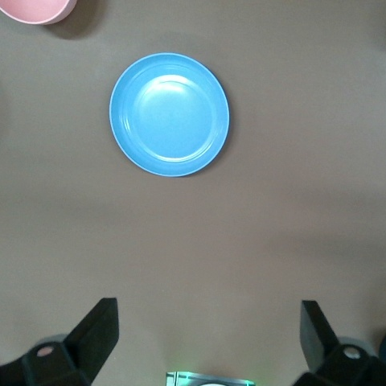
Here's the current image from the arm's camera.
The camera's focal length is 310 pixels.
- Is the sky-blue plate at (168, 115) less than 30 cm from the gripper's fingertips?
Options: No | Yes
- No
